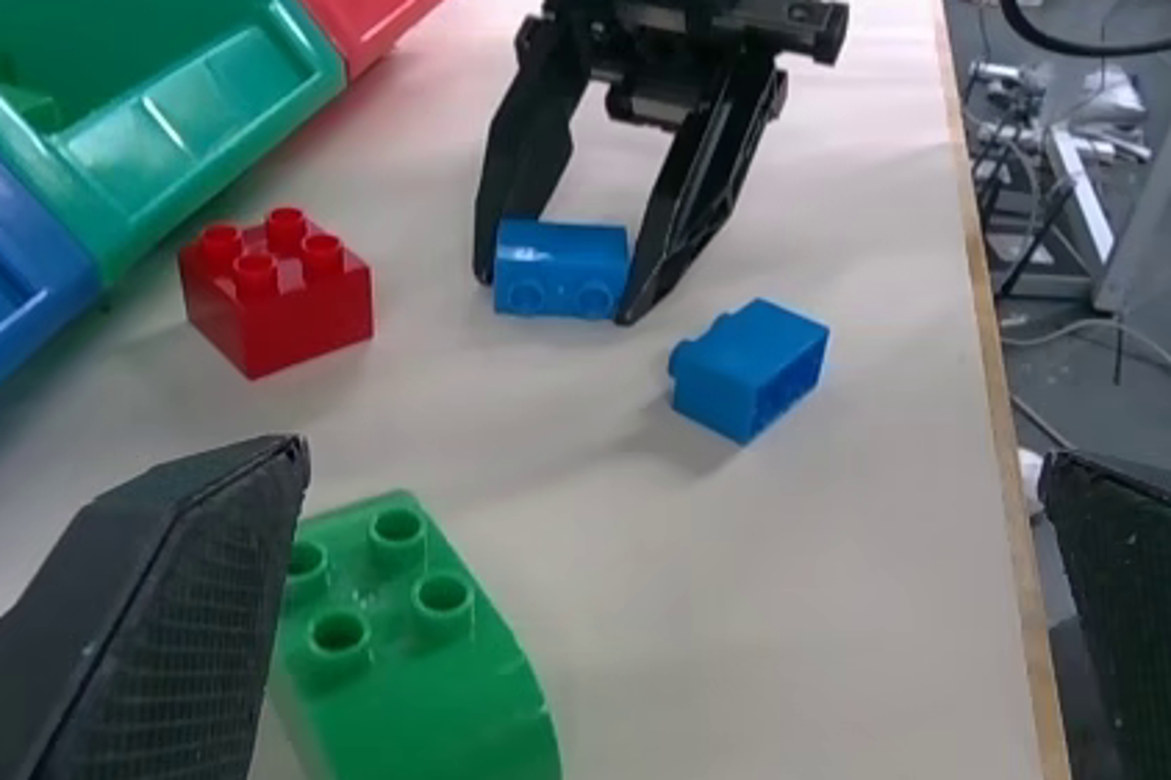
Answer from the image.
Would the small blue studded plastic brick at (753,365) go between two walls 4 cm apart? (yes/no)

Yes

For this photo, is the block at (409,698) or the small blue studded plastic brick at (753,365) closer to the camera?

The block, I think.

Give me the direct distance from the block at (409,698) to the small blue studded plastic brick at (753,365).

It's about 4.3 in.

